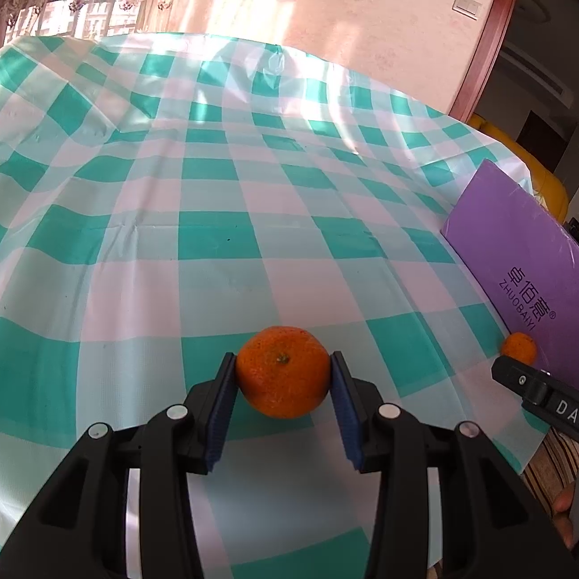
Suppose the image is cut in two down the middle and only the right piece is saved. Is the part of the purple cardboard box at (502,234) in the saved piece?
yes
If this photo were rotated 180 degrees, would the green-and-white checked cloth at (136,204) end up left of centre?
no
